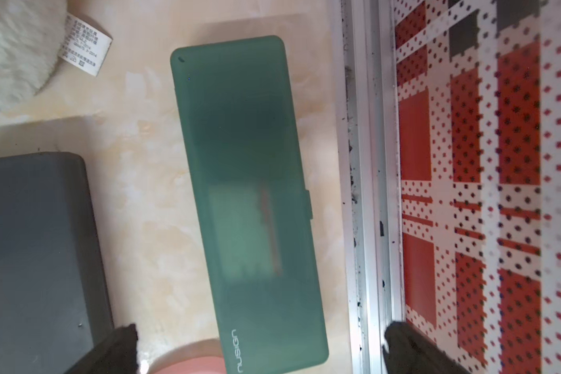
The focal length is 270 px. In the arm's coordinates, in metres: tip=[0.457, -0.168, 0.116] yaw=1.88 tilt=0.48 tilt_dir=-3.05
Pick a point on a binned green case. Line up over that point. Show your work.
Binned green case: pixel (231, 77)
Going straight down, the gripper lands at: (246, 278)
Error right in the picture ≈ -0.011 m
Error up in the picture ≈ 0.118 m
Picture right, in the arm's axes = (cos(yaw), sin(yaw)) = (cos(1.88), sin(1.88)) = (-0.304, 0.953)
Picture up, in the arm's axes = (-sin(yaw), cos(yaw)) = (-0.953, -0.304)
Move = error right × picture right + error up × picture up = -0.011 × (-0.304, 0.953) + 0.118 × (-0.953, -0.304) = (-0.109, -0.046) m
Goal = tip + move = (0.457, -0.168) + (-0.109, -0.046) = (0.348, -0.214) m
Length of the move = √((-0.109)² + (-0.046)²) = 0.118 m
Lined up before the move (within 0.02 m)? 0.118 ≥ 0.02, so no
